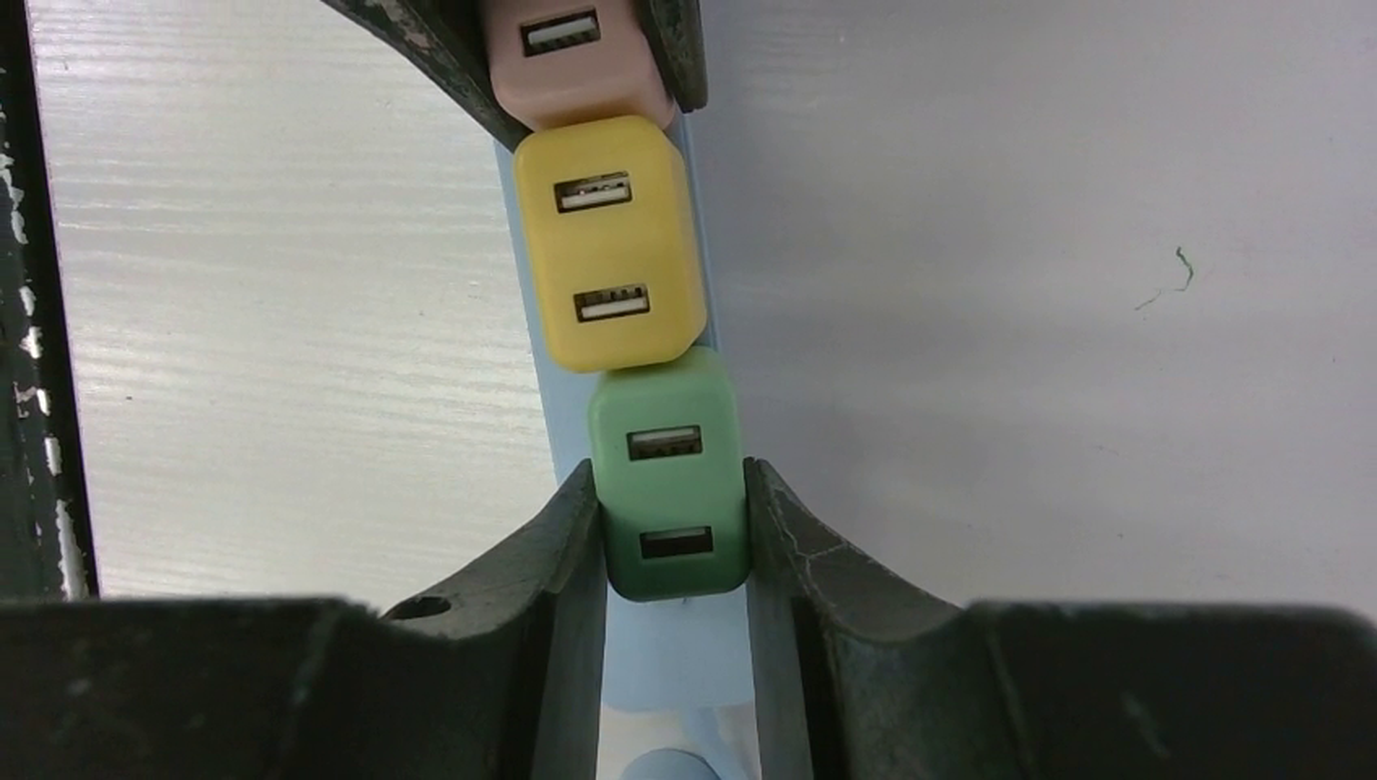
Question: If y counts upward from the bottom of the image, does min(y of the green plug at column 661, row 407, y of the light blue power strip) equal the y of the green plug at column 661, row 407?
Answer: no

Question: If I tell someone to run a cable straight from the camera to one object, which needs less cable, the yellow plug at column 600, row 177 or the light blue power strip?
Answer: the yellow plug

